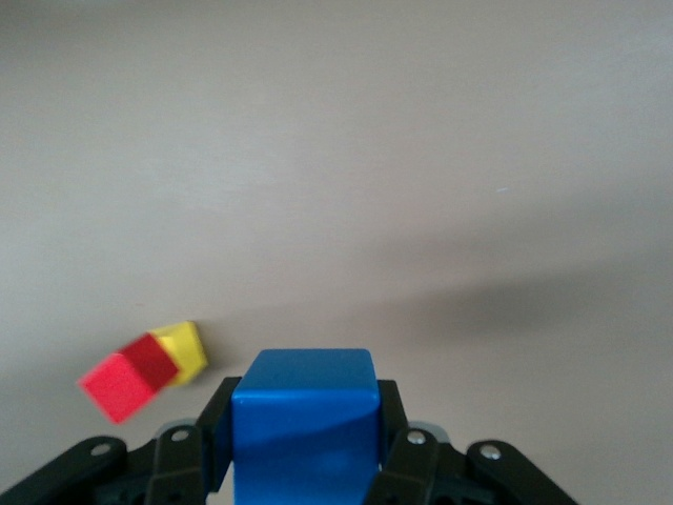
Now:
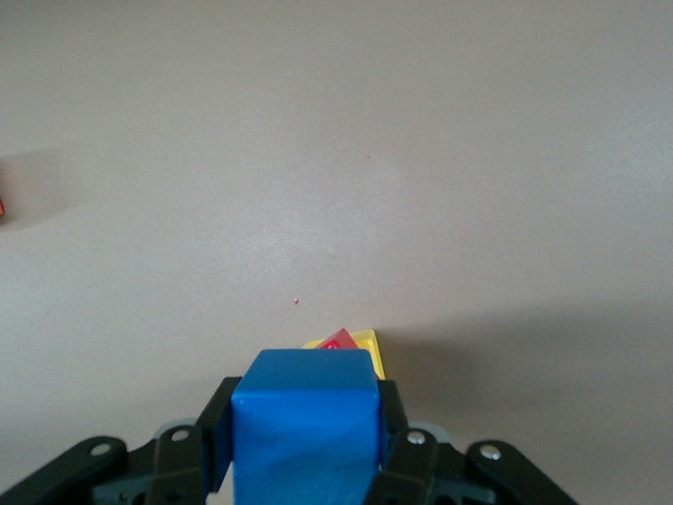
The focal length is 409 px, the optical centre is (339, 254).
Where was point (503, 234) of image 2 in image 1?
[273, 256]
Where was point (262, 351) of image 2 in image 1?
[78, 364]
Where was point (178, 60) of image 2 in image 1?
[31, 133]
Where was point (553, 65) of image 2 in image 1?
[302, 131]
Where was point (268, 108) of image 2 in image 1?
[104, 170]
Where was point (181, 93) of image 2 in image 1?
[39, 159]
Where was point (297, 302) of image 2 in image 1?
[144, 306]
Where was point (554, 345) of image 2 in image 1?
[310, 328]
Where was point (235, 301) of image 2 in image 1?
[103, 308]
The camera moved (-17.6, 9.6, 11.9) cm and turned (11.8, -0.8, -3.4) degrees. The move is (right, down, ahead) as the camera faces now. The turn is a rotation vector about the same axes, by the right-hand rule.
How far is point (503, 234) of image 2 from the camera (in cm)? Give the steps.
In image 1: (273, 256)
Lens distortion: small
Corrected for the turn = (273, 256) rotated by (-11.8, 0.8, 3.4) degrees = (275, 338)
Shift in x = 275 - 503 = -228 px
Pixels from centre = 275 - 339 = -64 px
Depth = (focal length * move right - pixels from centre * move ahead) / shift = (409 * (-17.6) - (-64) * 11.9) / (-228) = (-7198.4 - (-761.6)) / (-228) = -6436.8 / (-228) = 28.2 cm
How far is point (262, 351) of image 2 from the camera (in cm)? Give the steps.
In image 1: (78, 364)
Lens distortion: small
Corrected for the turn = (78, 364) rotated by (-11.8, 0.8, 3.4) degrees = (57, 442)
Shift in x = 57 - 262 = -205 px
Pixels from centre = 57 - 339 = -282 px
Depth = (focal length * move right - pixels from centre * move ahead) / shift = (409 * (-17.6) - (-282) * 11.9) / (-205) = (-7198.4 - (-3355.8)) / (-205) = -3842.6 / (-205) = 18.7 cm
